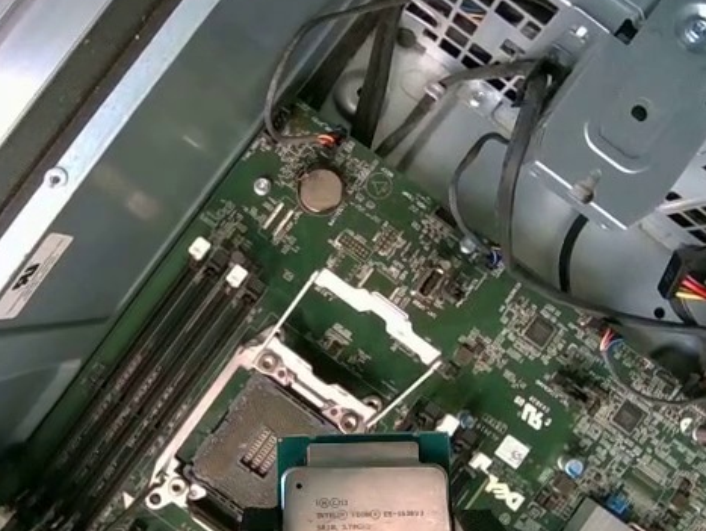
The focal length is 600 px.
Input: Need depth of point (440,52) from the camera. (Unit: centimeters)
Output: It's roughly 29.8 centimeters from the lens.
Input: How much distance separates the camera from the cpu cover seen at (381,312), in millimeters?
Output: Close to 281 millimeters.
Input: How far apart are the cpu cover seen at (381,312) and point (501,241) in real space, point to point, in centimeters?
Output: I'd say 6.5 centimeters.
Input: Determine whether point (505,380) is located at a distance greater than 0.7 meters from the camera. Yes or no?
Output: no
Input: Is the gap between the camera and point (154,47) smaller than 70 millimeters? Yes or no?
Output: no
